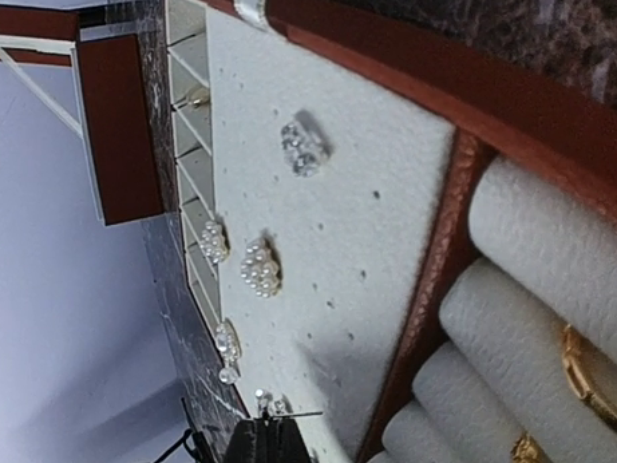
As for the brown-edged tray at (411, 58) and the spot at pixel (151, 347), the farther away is the spot at pixel (151, 347).
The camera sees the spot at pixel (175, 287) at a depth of 466mm.
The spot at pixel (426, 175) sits 51mm from the camera.
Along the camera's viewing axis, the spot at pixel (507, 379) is 47mm out.
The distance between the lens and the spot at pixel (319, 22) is 73mm.
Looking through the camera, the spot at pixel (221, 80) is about 110mm away.
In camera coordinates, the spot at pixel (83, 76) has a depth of 353mm.
